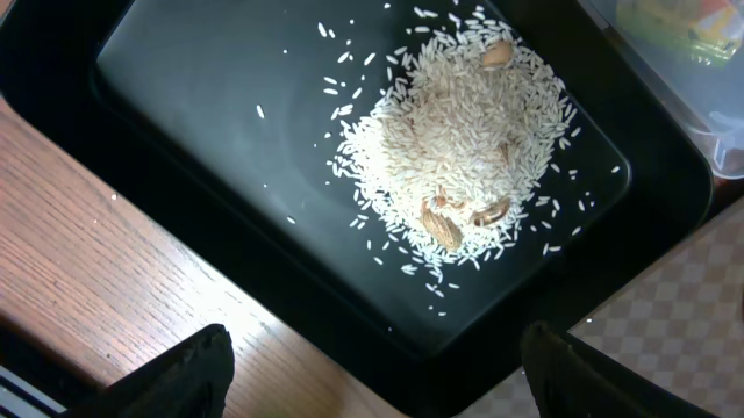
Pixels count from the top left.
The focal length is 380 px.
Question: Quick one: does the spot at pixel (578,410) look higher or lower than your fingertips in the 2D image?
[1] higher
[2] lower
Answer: 2

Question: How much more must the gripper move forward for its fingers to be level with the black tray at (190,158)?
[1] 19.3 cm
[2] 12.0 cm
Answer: 2

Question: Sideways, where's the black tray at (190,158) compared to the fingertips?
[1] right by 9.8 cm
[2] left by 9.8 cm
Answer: 2

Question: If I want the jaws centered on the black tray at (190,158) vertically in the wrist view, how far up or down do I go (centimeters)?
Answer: up by 0.9 cm

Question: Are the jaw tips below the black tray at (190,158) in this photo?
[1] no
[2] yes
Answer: 2

